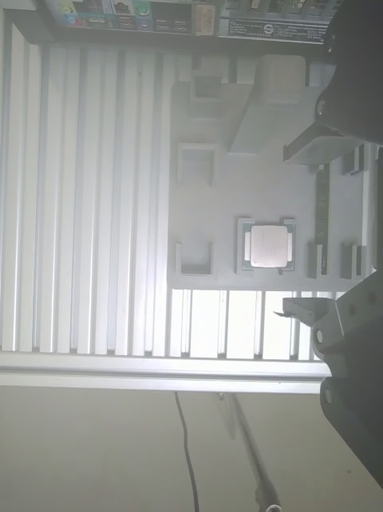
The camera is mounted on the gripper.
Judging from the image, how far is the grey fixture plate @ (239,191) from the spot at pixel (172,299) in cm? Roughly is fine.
13
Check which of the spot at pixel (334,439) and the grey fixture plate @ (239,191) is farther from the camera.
spot at pixel (334,439)
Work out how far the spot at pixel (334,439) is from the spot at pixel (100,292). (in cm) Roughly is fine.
127
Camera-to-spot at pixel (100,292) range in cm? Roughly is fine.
33
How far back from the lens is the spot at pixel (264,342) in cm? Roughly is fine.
34
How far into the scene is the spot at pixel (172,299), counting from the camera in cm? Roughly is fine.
34
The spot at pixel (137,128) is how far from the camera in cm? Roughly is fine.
33
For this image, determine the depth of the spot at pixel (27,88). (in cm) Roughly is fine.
33
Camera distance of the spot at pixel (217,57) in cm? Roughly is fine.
33
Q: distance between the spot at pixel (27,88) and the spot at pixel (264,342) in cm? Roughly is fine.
37
